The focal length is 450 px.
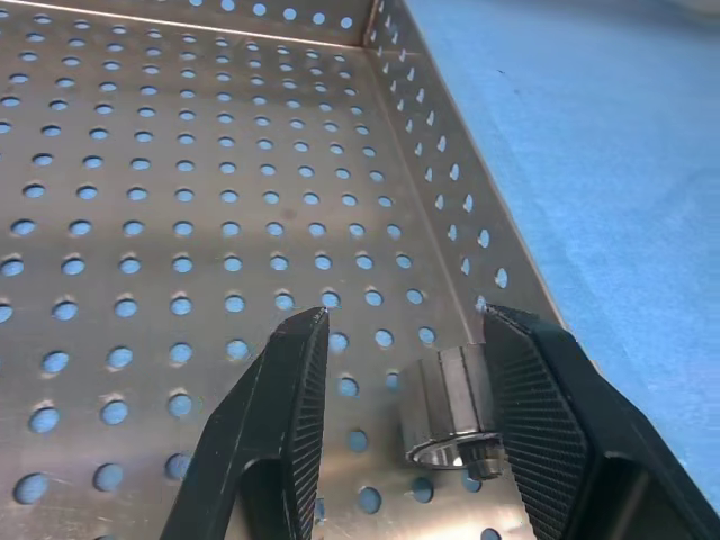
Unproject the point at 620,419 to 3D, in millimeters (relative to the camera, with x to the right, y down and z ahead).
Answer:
(37, 21, 61)

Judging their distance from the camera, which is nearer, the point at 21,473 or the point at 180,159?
the point at 21,473

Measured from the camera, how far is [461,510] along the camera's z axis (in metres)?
0.127

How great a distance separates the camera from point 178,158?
0.588 ft

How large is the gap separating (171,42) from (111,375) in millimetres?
170

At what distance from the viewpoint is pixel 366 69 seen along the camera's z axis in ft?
0.813

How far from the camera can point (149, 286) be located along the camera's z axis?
146mm

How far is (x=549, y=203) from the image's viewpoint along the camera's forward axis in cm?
22.7

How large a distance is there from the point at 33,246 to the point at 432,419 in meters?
0.137

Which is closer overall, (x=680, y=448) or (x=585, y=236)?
(x=680, y=448)

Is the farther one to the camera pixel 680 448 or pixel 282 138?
pixel 282 138

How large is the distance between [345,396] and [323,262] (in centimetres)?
5.2

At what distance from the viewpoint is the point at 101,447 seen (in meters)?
0.118

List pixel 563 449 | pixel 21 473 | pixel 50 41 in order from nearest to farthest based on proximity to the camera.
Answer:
pixel 563 449
pixel 21 473
pixel 50 41

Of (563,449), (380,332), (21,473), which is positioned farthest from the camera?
(380,332)

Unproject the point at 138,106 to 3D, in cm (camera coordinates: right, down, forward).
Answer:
(-9.3, -7.1, 19.0)

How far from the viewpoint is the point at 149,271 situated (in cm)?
14.9

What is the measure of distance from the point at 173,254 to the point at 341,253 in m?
0.060

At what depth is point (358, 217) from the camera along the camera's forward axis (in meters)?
0.185

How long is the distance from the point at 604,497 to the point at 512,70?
309 mm

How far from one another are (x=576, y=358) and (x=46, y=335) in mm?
140

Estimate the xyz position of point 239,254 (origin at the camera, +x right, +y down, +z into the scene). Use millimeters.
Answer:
(-42, -6, 161)

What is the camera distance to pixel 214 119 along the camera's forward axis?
0.196m
